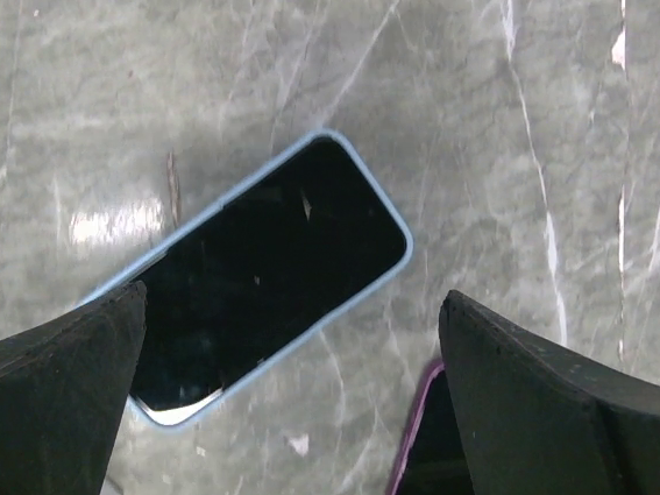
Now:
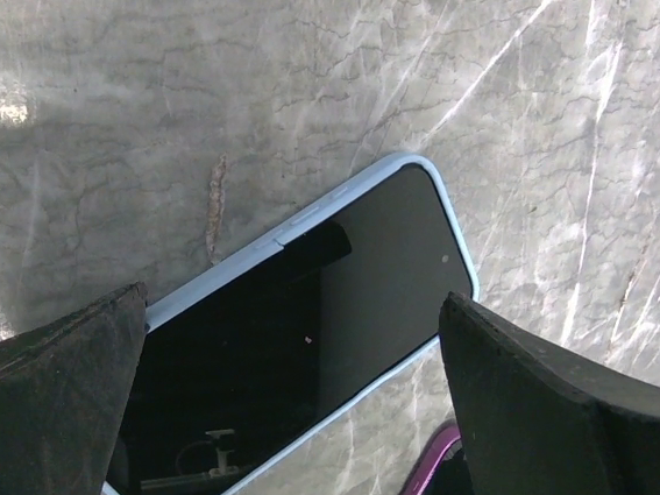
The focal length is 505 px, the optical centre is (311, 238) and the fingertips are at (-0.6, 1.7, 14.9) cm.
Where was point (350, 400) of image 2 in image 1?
[313, 330]
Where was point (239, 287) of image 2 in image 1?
[193, 240]
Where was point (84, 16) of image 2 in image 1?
[65, 82]
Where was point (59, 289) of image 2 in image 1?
[82, 257]
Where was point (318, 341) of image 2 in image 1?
[267, 280]
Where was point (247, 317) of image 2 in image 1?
[205, 262]
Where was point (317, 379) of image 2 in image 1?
[277, 311]
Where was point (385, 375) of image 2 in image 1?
[341, 307]
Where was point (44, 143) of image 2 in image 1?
[57, 164]
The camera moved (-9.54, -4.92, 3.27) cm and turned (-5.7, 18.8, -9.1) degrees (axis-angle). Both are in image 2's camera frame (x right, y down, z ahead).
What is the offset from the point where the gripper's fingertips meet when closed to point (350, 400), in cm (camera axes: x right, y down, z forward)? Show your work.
Match in image 1: (313, 330)
Lens distortion: small
Corrected for the turn = (313, 330) rotated by (5.7, -18.8, 9.1) degrees = (131, 268)
Parallax in x = 131 - 350 = -219 px
Pixels from centre = 131 - 311 = -180 px
Depth = (focal length × move right - pixels from centre × move ahead) / parallax = (505 × (-9.54) - (-180) × 3.27) / (-219) = (-4817.7 - (-588.6)) / (-219) = -4229.1 / (-219) = 19.3 cm
Right of the camera = (x - centre x) × depth / focal length = (350 - 311) × 19.3 / 505 = 1.5 cm
Down from the camera = (y - centre y) × depth / focal length = (400 - 238) × 19.3 / 505 = 6.2 cm
Offset = (right, down, depth) - fingertips = (1.5, 6.2, 19.3) - (-0.6, 1.7, 14.9) = (2.1, 4.5, 4.4) cm
Between the fingers? no
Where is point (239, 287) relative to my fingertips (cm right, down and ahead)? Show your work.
Match in image 1: (193, 240)
Lens distortion: small
Corrected for the turn = (193, 240) rotated by (5.7, -18.8, 9.1) degrees = (1, 150)
Parallax in x = 1 - 239 = -238 px
Pixels from centre = 1 - 311 = -310 px
Depth = (focal length × move right - pixels from centre × move ahead) / parallax = (505 × (-9.54) - (-310) × 3.27) / (-238) = (-4817.7 - (-1013.7)) / (-238) = -3804 / (-238) = 16.0 cm
Right of the camera = (x - centre x) × depth / focal length = (239 - 311) × 16.0 / 505 = -2.3 cm
Down from the camera = (y - centre y) × depth / focal length = (287 - 238) × 16.0 / 505 = 1.6 cm
Offset = (right, down, depth) - fingertips = (-2.3, 1.6, 16.0) - (-0.6, 1.7, 14.9) = (-1.7, -0.1, 1.1) cm
Between the fingers? maybe
